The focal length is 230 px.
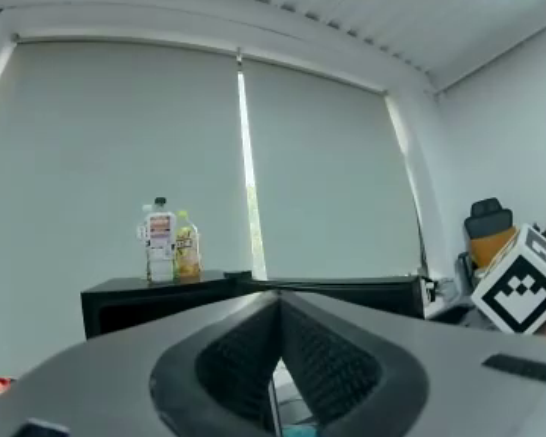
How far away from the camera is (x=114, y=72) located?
1.114m

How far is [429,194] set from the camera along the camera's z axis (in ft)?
6.640

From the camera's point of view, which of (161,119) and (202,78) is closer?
(161,119)

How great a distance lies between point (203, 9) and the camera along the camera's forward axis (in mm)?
1179

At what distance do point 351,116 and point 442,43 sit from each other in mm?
1548

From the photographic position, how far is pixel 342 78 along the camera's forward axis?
1.916 metres

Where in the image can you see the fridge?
(158,307)

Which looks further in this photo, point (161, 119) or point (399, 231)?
point (399, 231)

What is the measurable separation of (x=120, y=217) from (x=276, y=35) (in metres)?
1.744

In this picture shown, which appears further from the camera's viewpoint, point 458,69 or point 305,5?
point 458,69

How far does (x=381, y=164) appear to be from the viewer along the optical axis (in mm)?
1987

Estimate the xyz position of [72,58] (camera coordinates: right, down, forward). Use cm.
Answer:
(-135.5, -100.4, 98.8)

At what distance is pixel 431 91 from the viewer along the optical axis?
2.408 meters

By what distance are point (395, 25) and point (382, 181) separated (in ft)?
5.152

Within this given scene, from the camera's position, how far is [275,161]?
4.976 feet

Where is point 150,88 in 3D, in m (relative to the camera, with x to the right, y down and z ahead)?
(-0.792, -0.809, 1.213)

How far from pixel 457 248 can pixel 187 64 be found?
2.970 metres

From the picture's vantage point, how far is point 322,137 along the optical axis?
68.07 inches
